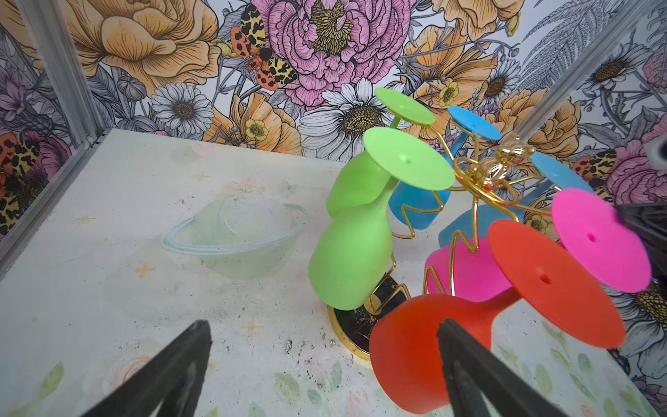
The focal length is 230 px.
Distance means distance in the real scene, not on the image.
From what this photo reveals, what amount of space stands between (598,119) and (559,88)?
13.2 cm

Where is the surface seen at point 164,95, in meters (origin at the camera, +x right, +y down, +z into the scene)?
(-0.361, -0.221, 0.529)

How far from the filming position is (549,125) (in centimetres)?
73.5

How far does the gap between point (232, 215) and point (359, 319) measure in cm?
30.1

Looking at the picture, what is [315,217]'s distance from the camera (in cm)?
53.8

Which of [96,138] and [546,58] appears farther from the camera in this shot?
[546,58]

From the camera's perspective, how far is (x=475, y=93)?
67.5 centimetres

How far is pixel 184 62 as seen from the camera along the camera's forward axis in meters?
0.49

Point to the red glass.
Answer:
[407, 343]

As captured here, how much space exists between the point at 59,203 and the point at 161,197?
0.14m

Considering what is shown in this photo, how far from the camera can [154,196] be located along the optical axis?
44.9cm

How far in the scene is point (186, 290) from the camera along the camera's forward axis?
35.8 cm

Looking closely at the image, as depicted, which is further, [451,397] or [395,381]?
[395,381]

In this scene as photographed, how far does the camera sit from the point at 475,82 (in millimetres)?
650

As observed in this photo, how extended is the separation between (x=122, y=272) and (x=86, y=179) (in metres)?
0.21

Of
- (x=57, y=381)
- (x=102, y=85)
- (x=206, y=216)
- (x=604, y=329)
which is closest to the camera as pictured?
(x=604, y=329)

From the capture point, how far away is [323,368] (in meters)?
0.34

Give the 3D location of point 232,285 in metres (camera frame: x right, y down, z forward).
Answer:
(-0.151, 0.129, 0.384)
